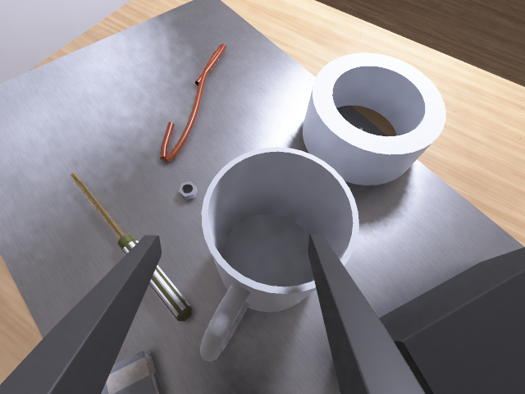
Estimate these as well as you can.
- fingertip-to-mug at (271, 232) distance: 109 millimeters.
- the screwdriver at (159, 277) alignment move from the tool axis: Left: 59 millimeters and down: 67 millimeters.
- in-plane offset from the gripper's centerline to the roll of tape at (379, 94): Right: 126 millimeters and up: 42 millimeters.
- fingertip centering move for the spot at (81, 55): Left: 177 millimeters and up: 77 millimeters.
- the nut at (185, 186) side relative to gripper (left/right): Left.
